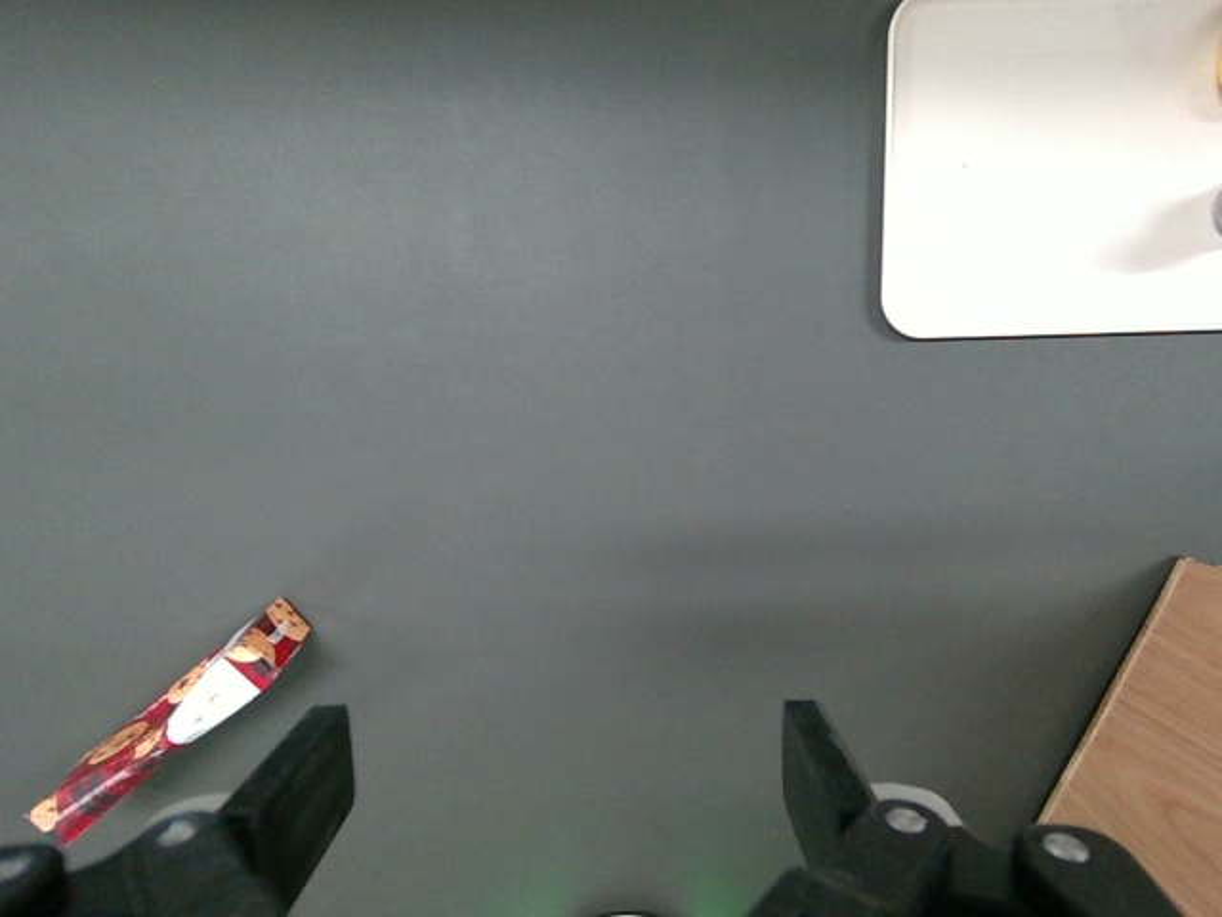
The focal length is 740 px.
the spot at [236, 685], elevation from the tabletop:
0.089 m.
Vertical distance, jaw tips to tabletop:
0.469 m.
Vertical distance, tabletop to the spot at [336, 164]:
0.000 m.
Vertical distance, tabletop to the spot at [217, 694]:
0.092 m.
